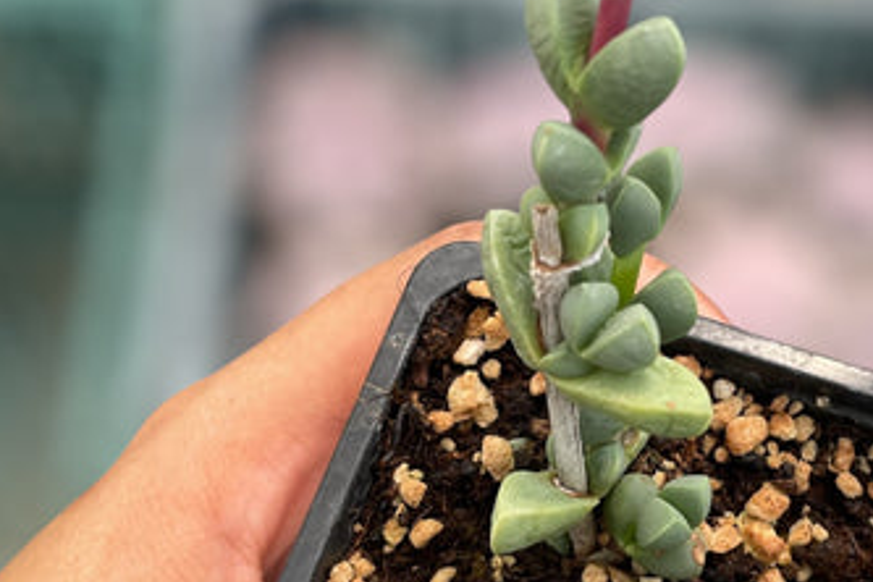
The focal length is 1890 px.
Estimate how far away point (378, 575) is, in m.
0.245
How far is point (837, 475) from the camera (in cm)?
25.5
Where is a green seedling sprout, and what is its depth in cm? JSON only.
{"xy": [609, 108], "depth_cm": 19.2}
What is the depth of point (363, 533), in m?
0.247
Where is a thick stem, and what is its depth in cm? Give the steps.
Position in the image: (551, 339)
Endpoints: (538, 203), (580, 554)
Span in pixels = sqrt((580 - 538)^2 + (554 - 203)^2) = 354 px
Actual span ≈ 3.9 cm
Depth = focal length * actual span / span in pixels = 1890 * 3.9 / 354 = 20.8 cm
